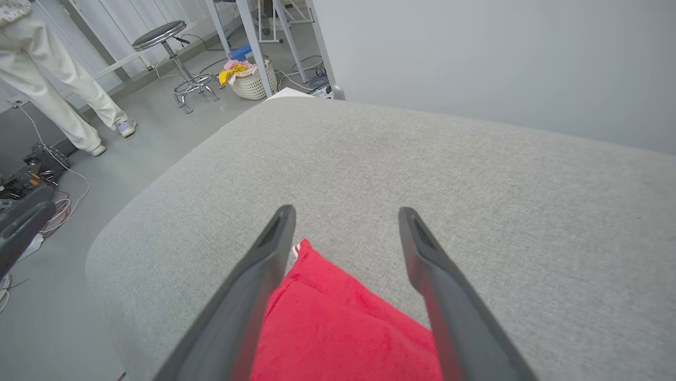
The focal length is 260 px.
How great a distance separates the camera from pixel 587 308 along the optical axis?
18.0 centimetres

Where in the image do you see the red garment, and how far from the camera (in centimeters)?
(338,328), 19.5 centimeters

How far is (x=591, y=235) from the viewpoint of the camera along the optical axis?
213 millimetres

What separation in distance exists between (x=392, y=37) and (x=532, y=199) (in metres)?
0.492

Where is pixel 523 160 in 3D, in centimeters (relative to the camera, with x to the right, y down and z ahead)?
(21.1, -3.3, 28.9)

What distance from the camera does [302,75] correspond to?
5.021ft

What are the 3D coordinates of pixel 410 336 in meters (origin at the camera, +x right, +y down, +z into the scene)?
(0.054, 0.109, 0.189)

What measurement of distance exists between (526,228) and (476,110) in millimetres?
429

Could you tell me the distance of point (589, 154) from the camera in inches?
11.02

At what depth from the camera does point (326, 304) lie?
0.680ft

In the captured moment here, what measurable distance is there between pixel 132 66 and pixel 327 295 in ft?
11.522

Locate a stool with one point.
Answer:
(168,47)

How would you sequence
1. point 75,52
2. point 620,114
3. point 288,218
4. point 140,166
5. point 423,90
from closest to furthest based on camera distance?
point 288,218
point 620,114
point 423,90
point 140,166
point 75,52

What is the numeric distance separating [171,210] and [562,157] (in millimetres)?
538

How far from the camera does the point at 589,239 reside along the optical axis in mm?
211

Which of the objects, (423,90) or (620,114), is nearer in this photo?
(620,114)

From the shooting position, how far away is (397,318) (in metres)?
0.203

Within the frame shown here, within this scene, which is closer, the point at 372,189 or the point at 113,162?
the point at 372,189

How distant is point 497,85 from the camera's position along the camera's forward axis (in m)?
0.512
